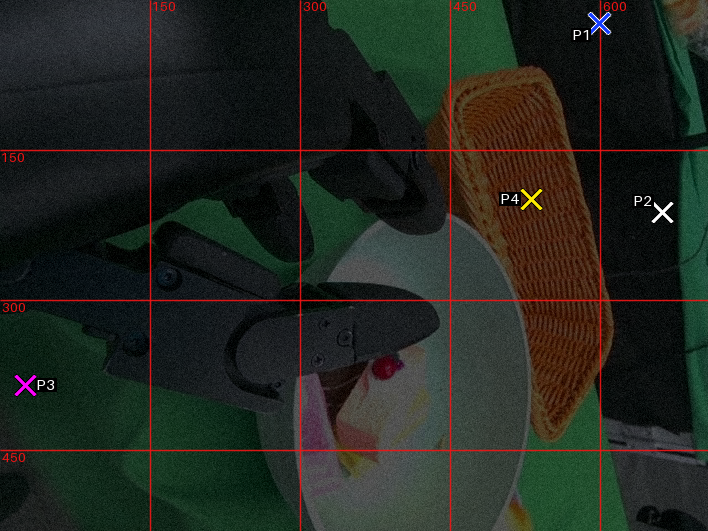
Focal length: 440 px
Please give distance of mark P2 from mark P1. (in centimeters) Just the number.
38.1
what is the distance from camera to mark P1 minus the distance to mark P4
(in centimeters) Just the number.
34.4
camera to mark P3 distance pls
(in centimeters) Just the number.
19.7
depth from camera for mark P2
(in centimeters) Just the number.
84.3
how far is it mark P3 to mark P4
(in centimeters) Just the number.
43.9
